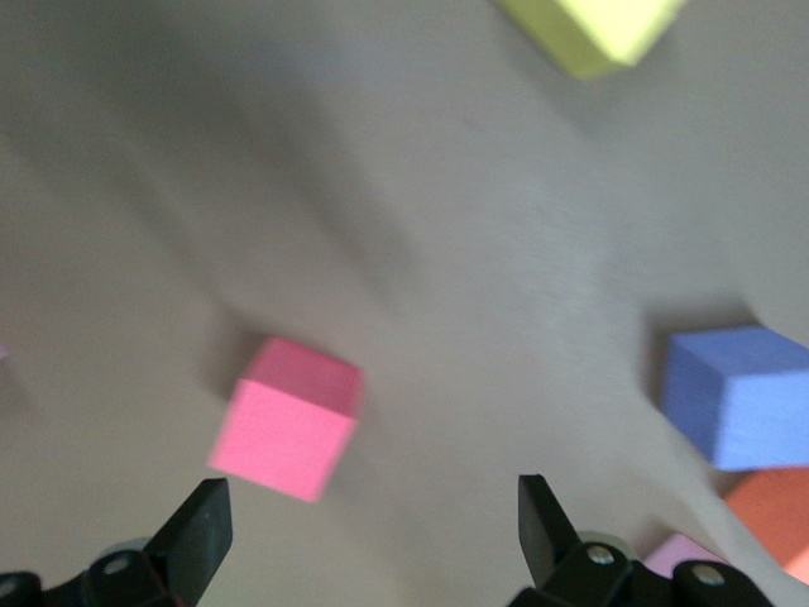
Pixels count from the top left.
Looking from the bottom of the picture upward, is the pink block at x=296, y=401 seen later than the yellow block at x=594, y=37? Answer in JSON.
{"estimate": "no"}

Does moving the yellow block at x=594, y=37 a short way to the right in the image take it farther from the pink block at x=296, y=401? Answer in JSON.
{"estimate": "yes"}

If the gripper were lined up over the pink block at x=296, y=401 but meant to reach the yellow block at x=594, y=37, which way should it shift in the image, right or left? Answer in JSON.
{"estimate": "right"}

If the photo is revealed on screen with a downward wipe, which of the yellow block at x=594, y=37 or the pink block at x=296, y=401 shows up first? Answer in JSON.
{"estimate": "the yellow block"}

